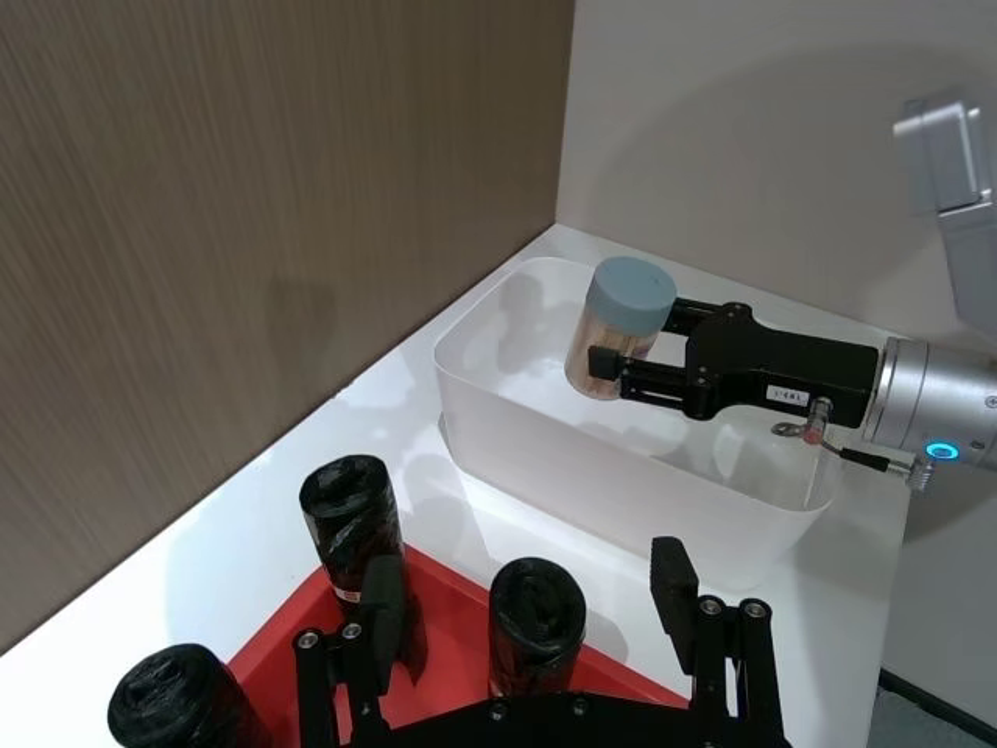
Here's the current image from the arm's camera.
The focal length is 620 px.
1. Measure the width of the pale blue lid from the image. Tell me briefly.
Somewhere near 4.7 centimetres.
